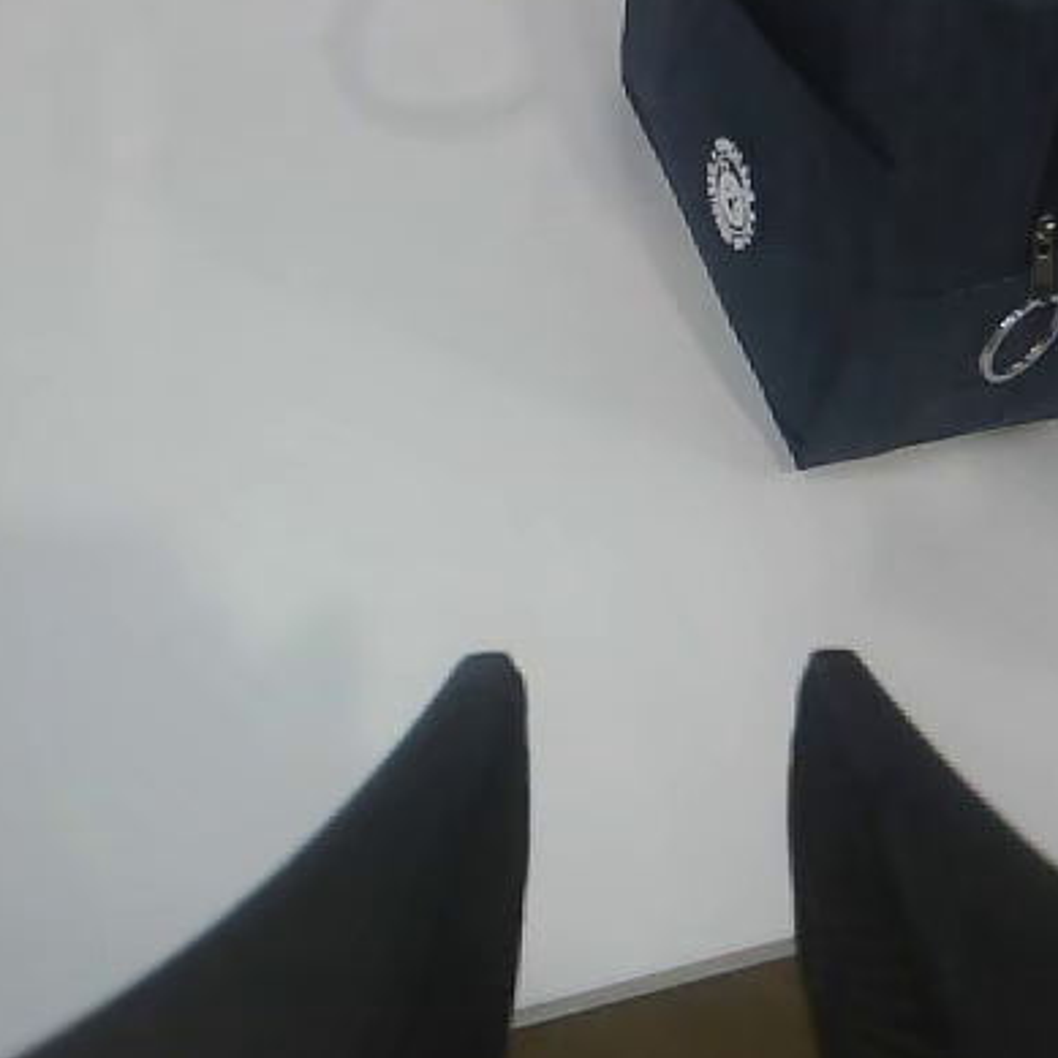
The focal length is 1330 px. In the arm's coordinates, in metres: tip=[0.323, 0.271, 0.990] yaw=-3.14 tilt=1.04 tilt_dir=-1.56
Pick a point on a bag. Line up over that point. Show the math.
Bag: at (934, 115)
Spot straight below the gripper: below the picture
Gap right in the picture ≈ 0.063 m
Gap up in the picture ≈ 0.198 m
Picture right, in the arm's axes = (cos(yaw), sin(yaw)) = (cos(-3.14), sin(-3.14)) = (-1.000, -0.002)
Picture up, in the arm's axes = (-sin(yaw), cos(yaw)) = (0.002, -1.000)
Move = gap right × picture right + gap up × picture up = 0.063 × (-1.000, -0.002) + 0.198 × (0.002, -1.000) = (-0.063, -0.198) m
New position = tip + move = (0.323, 0.271) + (-0.063, -0.198) = (0.260, 0.073) m
Distance to move = √((-0.063)² + (-0.198)²) = 0.208 m
Lined up before moving (within 0.02 m)? 0.208 ≥ 0.02, so no
